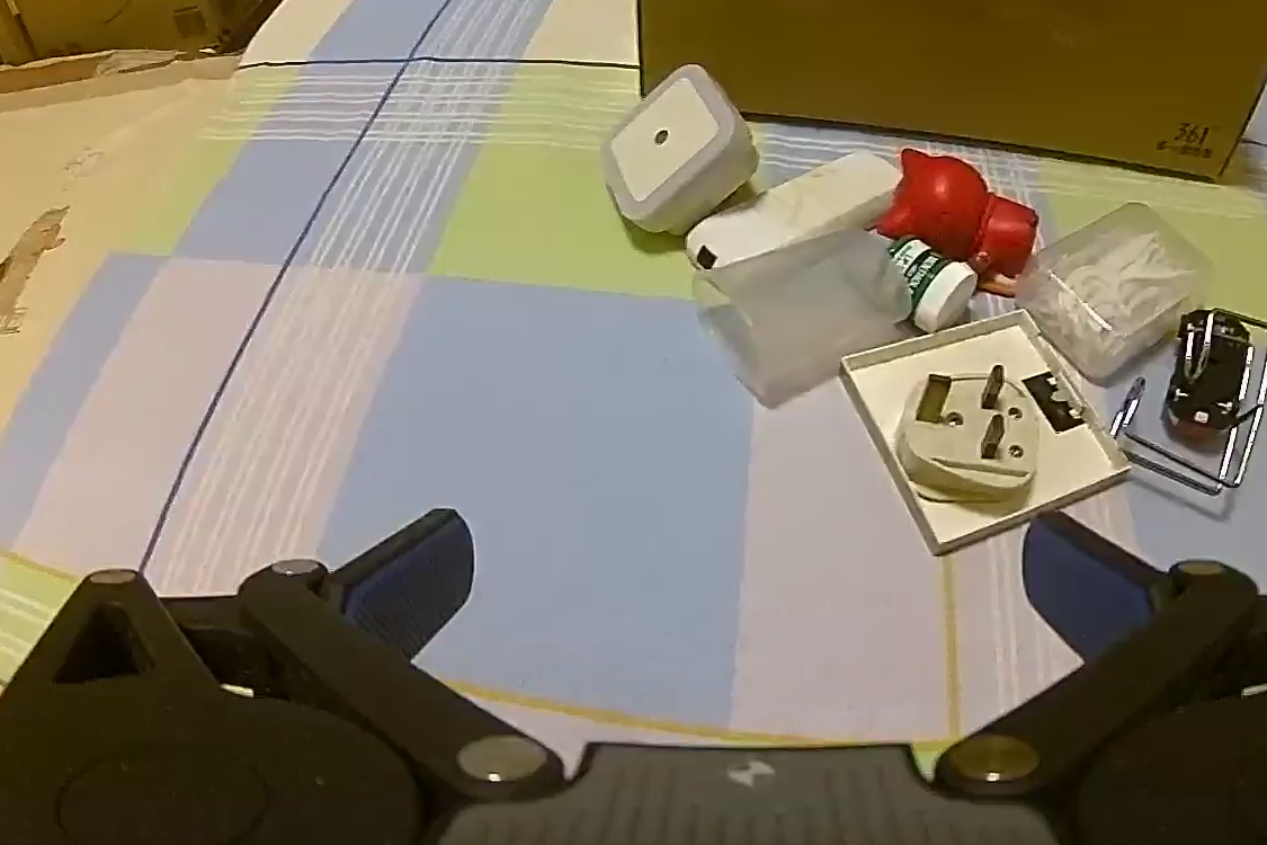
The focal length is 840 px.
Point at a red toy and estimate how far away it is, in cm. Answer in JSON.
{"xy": [947, 206], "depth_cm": 34.7}
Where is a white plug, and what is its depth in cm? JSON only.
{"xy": [966, 441], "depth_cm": 28.4}
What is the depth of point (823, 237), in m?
0.34
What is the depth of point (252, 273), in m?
0.34
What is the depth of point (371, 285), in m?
0.34
